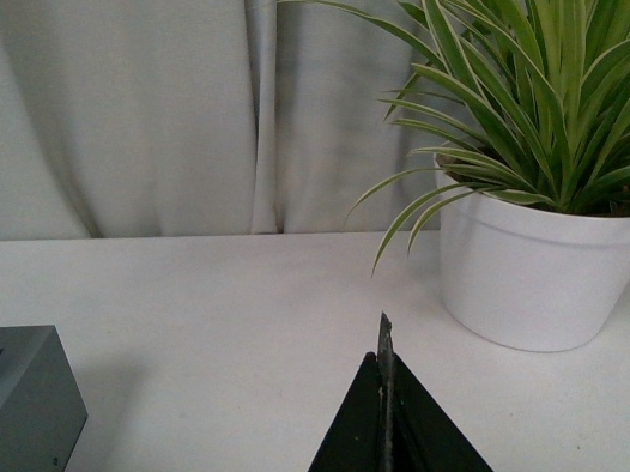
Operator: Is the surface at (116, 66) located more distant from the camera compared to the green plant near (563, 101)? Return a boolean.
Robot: true
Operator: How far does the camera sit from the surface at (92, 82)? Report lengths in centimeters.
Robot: Around 45 centimeters.
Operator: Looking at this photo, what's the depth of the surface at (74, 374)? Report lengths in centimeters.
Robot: The depth is 36 centimeters.
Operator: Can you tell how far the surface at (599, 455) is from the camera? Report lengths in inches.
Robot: The depth is 11 inches.
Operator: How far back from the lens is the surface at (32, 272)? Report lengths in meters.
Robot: Depth: 0.50 meters.
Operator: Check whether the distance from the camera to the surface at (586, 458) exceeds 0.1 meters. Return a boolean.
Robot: true
